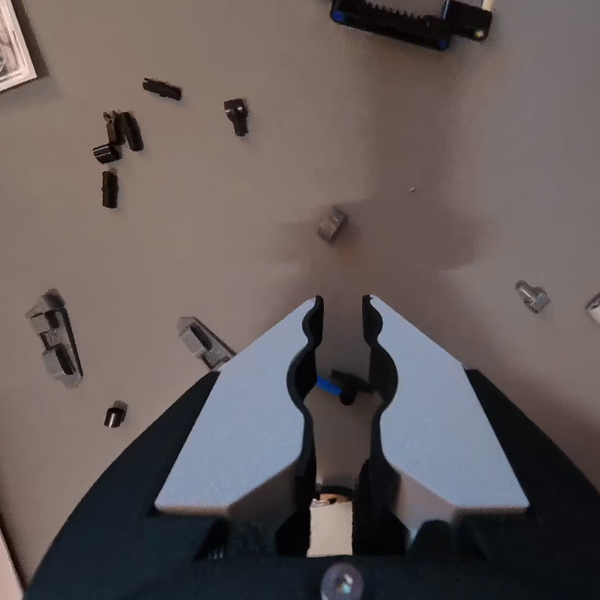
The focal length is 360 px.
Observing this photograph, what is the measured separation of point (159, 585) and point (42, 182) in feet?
0.671

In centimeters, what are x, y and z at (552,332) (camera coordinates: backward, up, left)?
(-16.5, -1.7, -12.8)

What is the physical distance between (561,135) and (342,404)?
0.553 ft

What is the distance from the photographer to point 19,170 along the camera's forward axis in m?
0.200

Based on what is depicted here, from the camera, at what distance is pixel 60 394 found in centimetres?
19.8

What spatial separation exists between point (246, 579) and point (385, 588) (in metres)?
0.019

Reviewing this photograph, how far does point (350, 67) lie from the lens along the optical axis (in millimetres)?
179

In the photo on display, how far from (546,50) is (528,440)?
190mm

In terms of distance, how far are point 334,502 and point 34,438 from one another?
16.0 cm

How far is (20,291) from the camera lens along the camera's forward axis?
0.656ft

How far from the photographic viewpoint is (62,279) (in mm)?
197

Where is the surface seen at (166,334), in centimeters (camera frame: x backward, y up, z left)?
(-19.1, -1.9, 6.5)

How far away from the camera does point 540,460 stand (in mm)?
62

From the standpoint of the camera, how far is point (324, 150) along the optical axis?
0.181 metres

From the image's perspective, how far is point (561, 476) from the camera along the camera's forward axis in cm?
5.9

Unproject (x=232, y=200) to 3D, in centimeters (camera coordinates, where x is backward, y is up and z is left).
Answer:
(-18.7, 4.7, 3.0)

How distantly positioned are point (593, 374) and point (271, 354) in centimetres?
17.0

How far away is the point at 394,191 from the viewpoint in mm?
176
